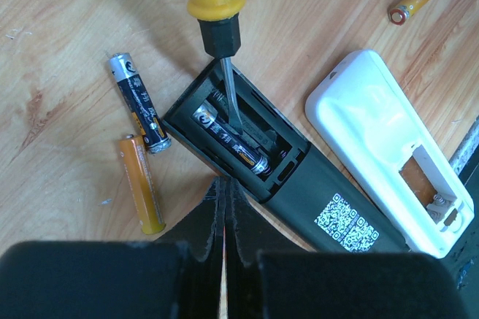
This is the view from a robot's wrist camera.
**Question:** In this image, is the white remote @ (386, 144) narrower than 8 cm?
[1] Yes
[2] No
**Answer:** [1] Yes

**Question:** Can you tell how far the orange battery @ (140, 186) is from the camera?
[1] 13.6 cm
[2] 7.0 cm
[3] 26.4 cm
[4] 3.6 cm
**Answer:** [1] 13.6 cm

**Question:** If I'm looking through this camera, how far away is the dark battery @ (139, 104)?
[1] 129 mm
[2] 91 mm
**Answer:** [1] 129 mm

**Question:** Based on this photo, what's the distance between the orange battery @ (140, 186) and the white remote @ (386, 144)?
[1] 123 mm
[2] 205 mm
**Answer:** [1] 123 mm

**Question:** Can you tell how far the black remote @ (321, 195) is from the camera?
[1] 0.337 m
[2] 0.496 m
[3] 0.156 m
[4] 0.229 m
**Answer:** [3] 0.156 m

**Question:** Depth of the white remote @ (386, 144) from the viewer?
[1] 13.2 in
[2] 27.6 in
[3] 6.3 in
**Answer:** [3] 6.3 in

